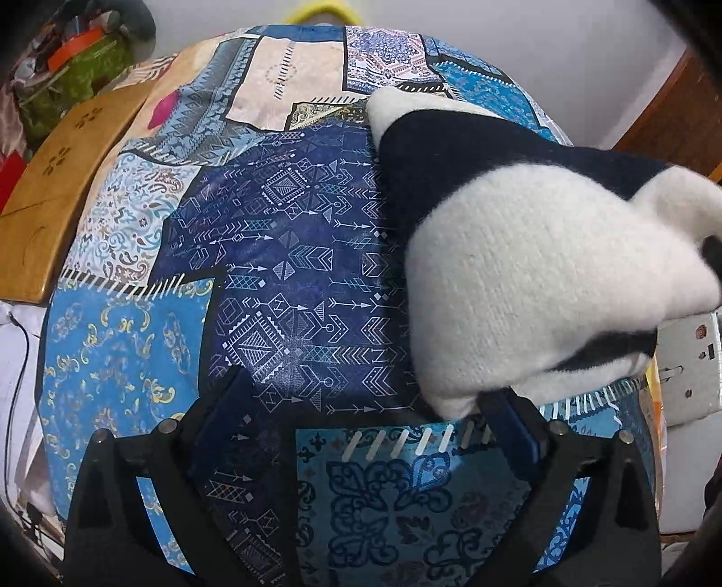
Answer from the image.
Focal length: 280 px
Let me know the depth of pixel <273, 383>.
Options: 3 inches | 1 inch | 5 inches
Answer: 5 inches
How far away from the viewer does pixel <273, 198> sit?
Options: 17 inches | 11 inches | 27 inches | 7 inches
Answer: 7 inches
depth check: pixel <265, 193> beyond pixel <295, 62>?
Options: No | Yes
Answer: No
Can you tell me which is farther away, pixel <358, 177> or pixel <178, 294>?
Options: pixel <358, 177> | pixel <178, 294>
Answer: pixel <358, 177>
